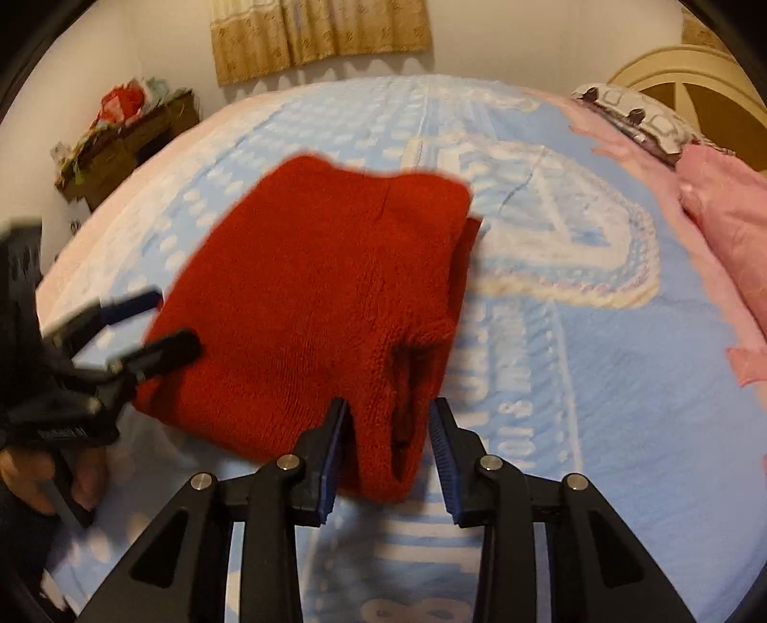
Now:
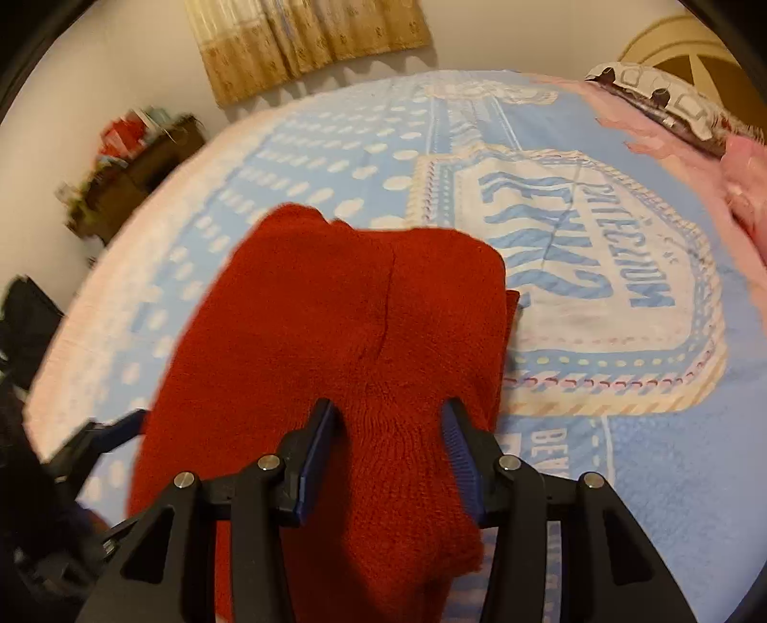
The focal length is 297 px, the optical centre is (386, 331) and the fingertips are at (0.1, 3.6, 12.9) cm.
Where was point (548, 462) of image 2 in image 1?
[508, 321]
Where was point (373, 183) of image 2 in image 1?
[372, 152]
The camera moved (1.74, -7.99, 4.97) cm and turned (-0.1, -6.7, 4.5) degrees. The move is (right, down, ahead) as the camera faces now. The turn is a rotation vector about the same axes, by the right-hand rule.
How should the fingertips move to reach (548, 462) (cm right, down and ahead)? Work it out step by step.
Match in image 1: (508, 321)
Lens distortion: too large to triangulate
Depth by eye ~ 12.2 cm
Right of the camera ~ 8.2 cm
Down from the camera ~ 6.6 cm
From the fingertips = (right, down, depth) - fingertips = (8.2, 6.6, 12.2) - (0.1, 3.6, 12.9) = (8.1, 3.0, -0.7) cm
Would closing now pinch that exact spot? no
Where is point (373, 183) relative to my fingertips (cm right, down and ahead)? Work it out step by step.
Match in image 1: (372, 152)
Lens distortion: too large to triangulate
Depth by eye ~ 29.1 cm
Right of the camera ~ -1.4 cm
Down from the camera ~ -16.0 cm
From the fingertips = (right, down, depth) - fingertips = (-1.4, -16.0, 29.1) - (0.1, 3.6, 12.9) = (-1.5, -19.6, 16.2) cm
Would closing now pinch that exact spot? no
